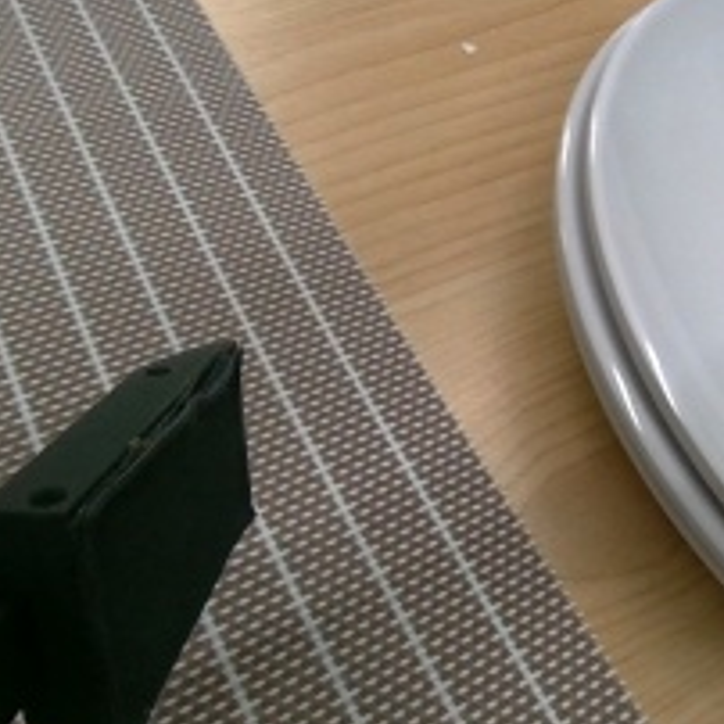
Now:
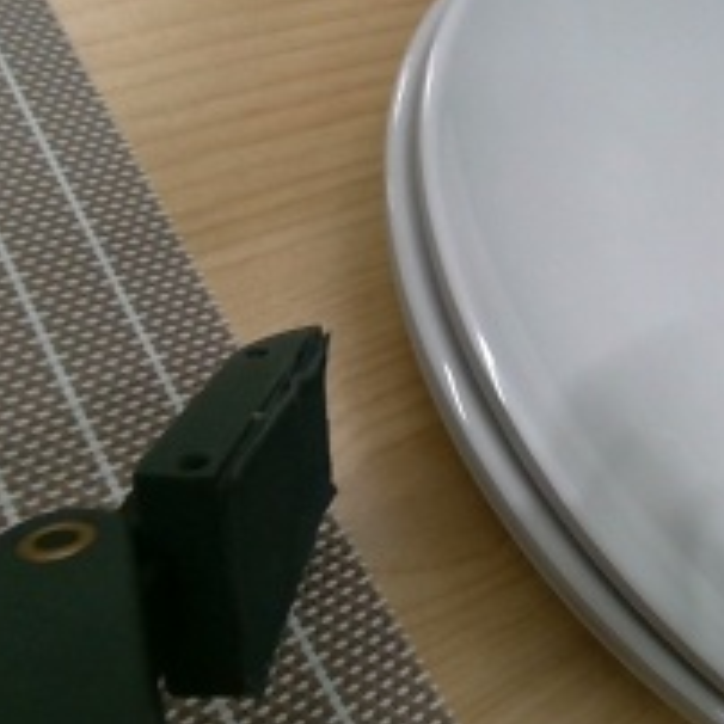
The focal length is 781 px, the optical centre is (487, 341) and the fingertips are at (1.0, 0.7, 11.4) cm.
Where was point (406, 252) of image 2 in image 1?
[586, 293]
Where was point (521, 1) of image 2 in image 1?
[667, 62]
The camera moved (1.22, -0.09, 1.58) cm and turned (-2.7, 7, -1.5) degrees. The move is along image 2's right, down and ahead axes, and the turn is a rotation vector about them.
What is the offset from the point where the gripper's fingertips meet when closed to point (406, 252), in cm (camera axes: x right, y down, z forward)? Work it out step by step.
Match in image 1: (586, 293)
Lens distortion: small
Corrected for the turn = (586, 293) rotated by (2.7, -7, 1.5) degrees = (492, 258)
Shift in x = 492 - 406 = 86 px
Pixels from centre = 492 - 487 = 5 px
Depth = (focal length * move right - pixels from centre * move ahead) / shift = (781 * 1.22 - 5 * 1.58) / 86 = (952.82 - 7.9) / 86 = 944.92 / 86 = 11.0 cm
Right of the camera = (x - centre x) * depth / focal length = (406 - 487) * 11.0 / 781 = -1.1 cm
Down from the camera = (y - centre y) * depth / focal length = (252 - 341) * 11.0 / 781 = -1.3 cm
Offset = (right, down, depth) - fingertips = (-1.1, -1.3, 11.0) - (1.0, 0.7, 11.4) = (-2.1, -2.0, -0.4) cm
Would the fingertips close on that exact spot? no
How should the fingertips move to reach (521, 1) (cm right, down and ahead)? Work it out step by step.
Match in image 1: (667, 62)
Lens distortion: small
Corrected for the turn = (667, 62) rotated by (2.7, -7, 1.5) degrees = (579, 30)
Shift in x = 579 - 521 = 58 px
Pixels from centre = 579 - 487 = 92 px
Depth = (focal length * move right - pixels from centre * move ahead) / shift = (781 * 1.22 - 92 * 1.58) / 58 = (952.82 - 145.36) / 58 = 807.46 / 58 = 13.9 cm
Right of the camera = (x - centre x) * depth / focal length = (521 - 487) * 13.9 / 781 = 0.6 cm
Down from the camera = (y - centre y) * depth / focal length = (1 - 341) * 13.9 / 781 = -6.1 cm
Offset = (right, down, depth) - fingertips = (0.6, -6.1, 13.9) - (1.0, 0.7, 11.4) = (-0.4, -6.8, 2.5) cm
Would the fingertips close on that exact spot? no
